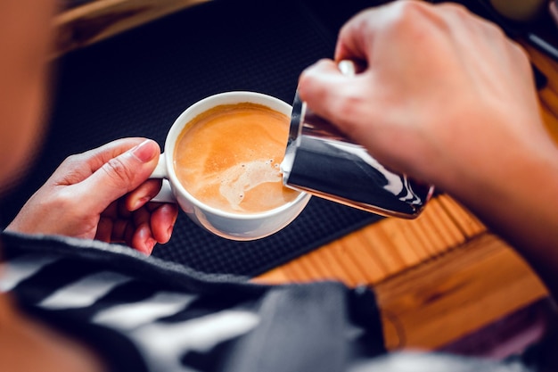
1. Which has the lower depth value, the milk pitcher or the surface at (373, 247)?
the milk pitcher
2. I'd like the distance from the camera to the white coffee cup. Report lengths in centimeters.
around 54.3 centimetres
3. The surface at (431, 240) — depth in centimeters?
around 67.1 centimetres
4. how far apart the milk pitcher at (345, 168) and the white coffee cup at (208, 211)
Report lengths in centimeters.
around 10.6 centimetres
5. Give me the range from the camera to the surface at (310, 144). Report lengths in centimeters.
around 48.0 centimetres
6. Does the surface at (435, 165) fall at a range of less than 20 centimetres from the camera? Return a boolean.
false
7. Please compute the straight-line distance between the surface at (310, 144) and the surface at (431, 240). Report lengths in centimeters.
around 22.8 centimetres
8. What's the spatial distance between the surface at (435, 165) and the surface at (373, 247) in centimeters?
around 25.3 centimetres
